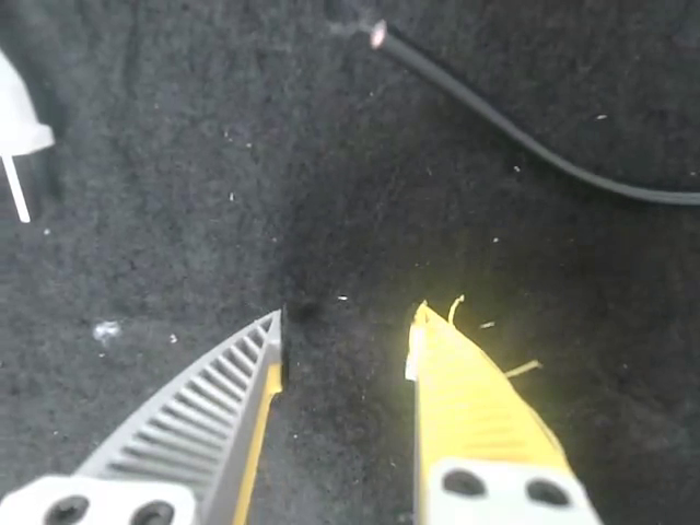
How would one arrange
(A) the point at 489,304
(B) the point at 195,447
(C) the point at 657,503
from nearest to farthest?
(B) the point at 195,447 < (A) the point at 489,304 < (C) the point at 657,503

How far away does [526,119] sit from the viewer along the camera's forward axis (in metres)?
0.113

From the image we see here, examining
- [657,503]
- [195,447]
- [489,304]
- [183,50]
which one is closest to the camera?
[195,447]

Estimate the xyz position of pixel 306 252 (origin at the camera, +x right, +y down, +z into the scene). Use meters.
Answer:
(-0.007, -0.001, 0.122)

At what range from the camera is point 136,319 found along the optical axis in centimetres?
12.8

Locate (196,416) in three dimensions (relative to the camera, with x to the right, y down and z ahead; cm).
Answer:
(-2.5, 2.8, 8.7)

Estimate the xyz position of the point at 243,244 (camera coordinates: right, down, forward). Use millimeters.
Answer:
(-23, -3, 121)

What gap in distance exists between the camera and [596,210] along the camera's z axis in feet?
0.394

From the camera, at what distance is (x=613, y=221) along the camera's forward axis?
0.397 ft

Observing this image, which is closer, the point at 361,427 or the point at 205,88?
the point at 205,88

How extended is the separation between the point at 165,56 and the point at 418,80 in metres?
0.055

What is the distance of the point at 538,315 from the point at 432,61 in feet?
0.226

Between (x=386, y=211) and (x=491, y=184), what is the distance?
0.025 meters

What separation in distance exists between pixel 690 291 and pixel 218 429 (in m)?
0.120

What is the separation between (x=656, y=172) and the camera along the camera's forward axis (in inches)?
4.61

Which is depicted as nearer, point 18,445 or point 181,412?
point 181,412

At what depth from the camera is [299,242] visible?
121 millimetres

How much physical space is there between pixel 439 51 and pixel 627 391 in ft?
0.341

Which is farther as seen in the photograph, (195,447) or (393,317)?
(393,317)

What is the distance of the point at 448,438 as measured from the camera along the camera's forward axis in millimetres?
87

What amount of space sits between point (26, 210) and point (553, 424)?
14.8 cm

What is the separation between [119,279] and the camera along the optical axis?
0.124 meters

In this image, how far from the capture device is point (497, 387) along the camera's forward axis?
0.318ft
